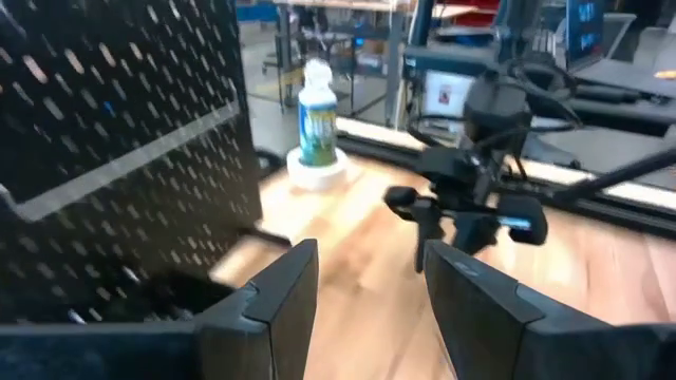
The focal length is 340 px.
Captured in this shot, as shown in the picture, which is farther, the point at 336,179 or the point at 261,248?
the point at 336,179

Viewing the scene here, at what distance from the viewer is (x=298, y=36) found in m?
3.25

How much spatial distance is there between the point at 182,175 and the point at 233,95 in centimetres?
11.4

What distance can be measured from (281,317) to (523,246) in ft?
1.79

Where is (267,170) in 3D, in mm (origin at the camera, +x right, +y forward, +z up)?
(-145, 679, 46)

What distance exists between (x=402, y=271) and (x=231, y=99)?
0.31 meters

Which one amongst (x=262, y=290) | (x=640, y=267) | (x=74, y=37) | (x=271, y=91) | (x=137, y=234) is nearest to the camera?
(x=262, y=290)

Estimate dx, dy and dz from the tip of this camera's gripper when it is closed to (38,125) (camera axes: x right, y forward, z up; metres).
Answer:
(-0.210, 0.114, 0.064)

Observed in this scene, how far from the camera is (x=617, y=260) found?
0.50 m

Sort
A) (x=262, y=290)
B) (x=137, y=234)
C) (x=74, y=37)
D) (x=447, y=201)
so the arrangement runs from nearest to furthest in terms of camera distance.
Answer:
(x=262, y=290), (x=74, y=37), (x=137, y=234), (x=447, y=201)

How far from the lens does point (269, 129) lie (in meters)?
3.12

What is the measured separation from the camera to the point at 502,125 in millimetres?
357

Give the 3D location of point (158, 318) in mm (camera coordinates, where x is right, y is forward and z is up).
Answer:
(-168, 314, -115)

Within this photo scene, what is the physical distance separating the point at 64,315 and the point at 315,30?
3334 mm

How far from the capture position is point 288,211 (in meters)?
0.58

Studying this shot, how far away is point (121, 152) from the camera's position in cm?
28.4

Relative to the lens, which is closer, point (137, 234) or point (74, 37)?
point (74, 37)

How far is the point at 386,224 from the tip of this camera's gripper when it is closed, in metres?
0.46

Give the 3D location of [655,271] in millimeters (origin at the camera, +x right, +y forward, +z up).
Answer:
(450, 485, -112)

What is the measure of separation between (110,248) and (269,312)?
0.983 feet

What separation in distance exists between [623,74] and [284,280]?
1371mm

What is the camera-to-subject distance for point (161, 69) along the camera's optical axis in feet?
0.99

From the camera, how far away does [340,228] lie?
54.8 centimetres

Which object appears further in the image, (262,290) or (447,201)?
(447,201)

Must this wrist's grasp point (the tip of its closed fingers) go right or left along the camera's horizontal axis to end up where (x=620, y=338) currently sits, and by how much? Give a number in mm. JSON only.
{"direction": "right", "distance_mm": 23}

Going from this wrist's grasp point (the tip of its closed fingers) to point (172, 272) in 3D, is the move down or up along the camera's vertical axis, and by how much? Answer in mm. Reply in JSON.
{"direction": "down", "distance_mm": 56}

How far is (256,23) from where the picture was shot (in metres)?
5.61
